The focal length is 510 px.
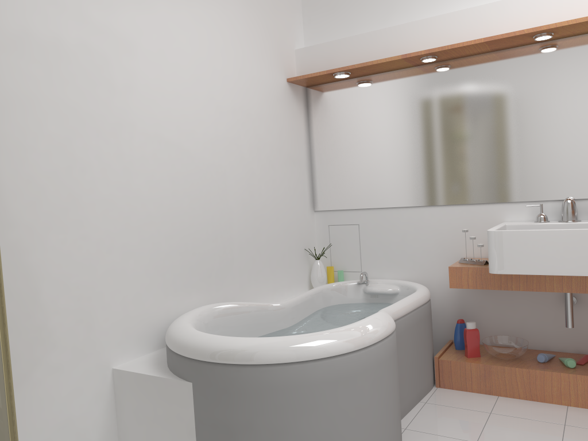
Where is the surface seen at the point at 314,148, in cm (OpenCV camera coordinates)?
(15, -52, 364)

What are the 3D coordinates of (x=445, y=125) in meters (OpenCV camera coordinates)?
(0.94, -0.59, 3.16)

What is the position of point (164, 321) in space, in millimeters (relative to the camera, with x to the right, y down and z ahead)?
(-613, 477, 2411)

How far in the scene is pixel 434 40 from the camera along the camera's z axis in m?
3.02

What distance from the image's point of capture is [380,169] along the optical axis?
3.40m

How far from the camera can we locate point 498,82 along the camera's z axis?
9.77ft

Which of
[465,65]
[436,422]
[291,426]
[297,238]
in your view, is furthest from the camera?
[297,238]

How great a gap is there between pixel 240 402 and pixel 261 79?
2.03 metres

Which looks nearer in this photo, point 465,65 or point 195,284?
point 195,284

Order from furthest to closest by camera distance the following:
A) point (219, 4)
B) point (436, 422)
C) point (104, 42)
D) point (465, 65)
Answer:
point (465, 65), point (219, 4), point (436, 422), point (104, 42)

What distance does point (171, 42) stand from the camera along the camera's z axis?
2.51m

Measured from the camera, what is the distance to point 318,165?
3.63m

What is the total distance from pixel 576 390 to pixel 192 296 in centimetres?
200

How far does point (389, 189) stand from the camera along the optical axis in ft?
11.1

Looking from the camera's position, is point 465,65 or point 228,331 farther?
point 465,65

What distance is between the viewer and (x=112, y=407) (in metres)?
2.14

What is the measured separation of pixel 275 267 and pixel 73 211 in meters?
1.47

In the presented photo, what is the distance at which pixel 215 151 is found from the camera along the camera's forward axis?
2.76m

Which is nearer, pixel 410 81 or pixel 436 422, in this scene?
pixel 436 422

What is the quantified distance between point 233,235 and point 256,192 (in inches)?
13.5

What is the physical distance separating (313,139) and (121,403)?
7.20 ft

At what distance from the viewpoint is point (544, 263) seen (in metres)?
2.44

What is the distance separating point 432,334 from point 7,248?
2.26 meters
